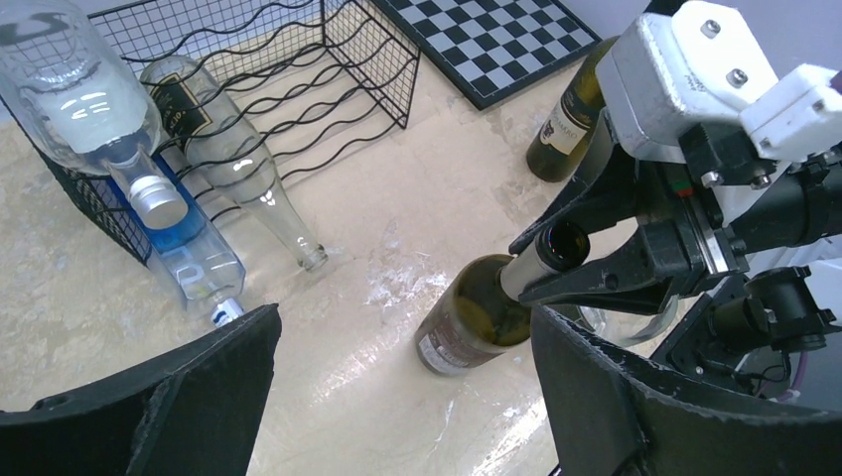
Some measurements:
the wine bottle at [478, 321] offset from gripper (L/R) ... 5 centimeters to the right
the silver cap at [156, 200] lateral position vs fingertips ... 20 centimeters to the left
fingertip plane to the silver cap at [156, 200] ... 16 centimeters
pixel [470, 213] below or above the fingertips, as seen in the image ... above
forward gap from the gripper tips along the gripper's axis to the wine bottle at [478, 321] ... 8 centimeters
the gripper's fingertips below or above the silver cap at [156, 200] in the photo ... below
